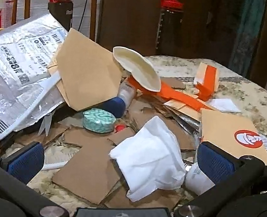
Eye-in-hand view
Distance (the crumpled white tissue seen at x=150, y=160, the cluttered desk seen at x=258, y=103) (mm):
357
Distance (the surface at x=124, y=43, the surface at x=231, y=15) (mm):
599
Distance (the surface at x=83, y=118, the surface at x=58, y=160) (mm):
74
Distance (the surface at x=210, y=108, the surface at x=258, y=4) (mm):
1089
